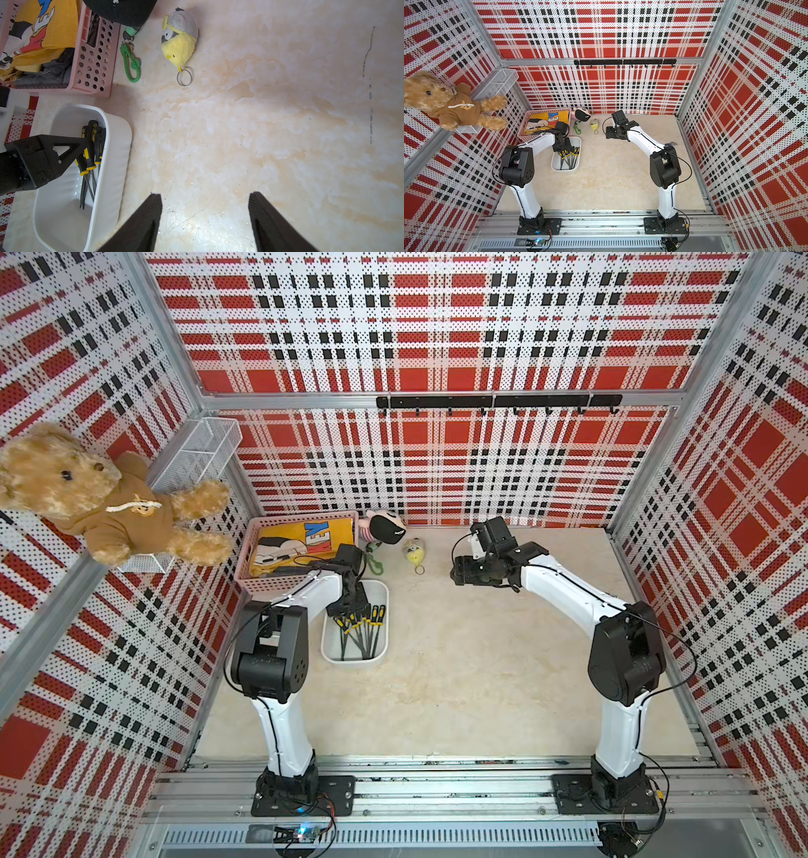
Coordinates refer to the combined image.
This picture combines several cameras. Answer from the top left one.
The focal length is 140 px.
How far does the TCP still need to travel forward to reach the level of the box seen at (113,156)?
0.132 metres in the pointing direction.
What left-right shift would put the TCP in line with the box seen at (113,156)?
That's 0.157 metres to the left.
